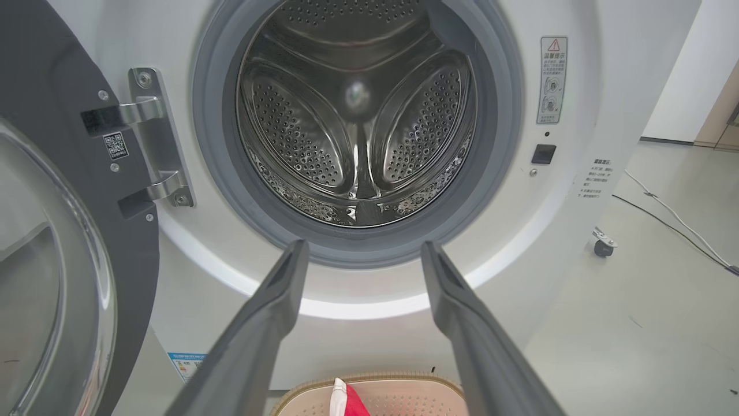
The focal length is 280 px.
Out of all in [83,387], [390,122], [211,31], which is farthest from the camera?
[390,122]

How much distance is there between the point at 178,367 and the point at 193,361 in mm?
34

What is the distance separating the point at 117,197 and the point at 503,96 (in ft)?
1.12

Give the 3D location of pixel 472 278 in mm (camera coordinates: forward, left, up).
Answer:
(368, -136, -97)

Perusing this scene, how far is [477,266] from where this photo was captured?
0.37m

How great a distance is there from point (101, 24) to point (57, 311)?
21.3 cm

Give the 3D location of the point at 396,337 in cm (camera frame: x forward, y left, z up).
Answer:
(40.8, -4.2, -19.2)

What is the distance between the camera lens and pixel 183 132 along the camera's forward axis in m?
0.27

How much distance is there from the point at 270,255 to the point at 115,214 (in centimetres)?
16.2

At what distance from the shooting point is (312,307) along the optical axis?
37.9cm

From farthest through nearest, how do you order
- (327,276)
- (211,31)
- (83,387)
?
(327,276) → (211,31) → (83,387)

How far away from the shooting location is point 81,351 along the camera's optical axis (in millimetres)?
166

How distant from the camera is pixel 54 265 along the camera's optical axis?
173 millimetres

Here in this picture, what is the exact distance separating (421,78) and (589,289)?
0.76 meters

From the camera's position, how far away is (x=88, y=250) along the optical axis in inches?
5.62

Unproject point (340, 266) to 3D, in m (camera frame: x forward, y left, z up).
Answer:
(0.359, 0.035, -0.079)

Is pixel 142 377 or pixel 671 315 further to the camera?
pixel 671 315

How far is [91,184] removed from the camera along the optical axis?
197 mm

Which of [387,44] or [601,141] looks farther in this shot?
[387,44]

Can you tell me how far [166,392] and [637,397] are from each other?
88.7 centimetres

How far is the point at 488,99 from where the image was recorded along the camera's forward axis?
27.3 cm

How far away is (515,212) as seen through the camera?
0.33 metres

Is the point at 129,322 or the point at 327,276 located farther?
the point at 327,276
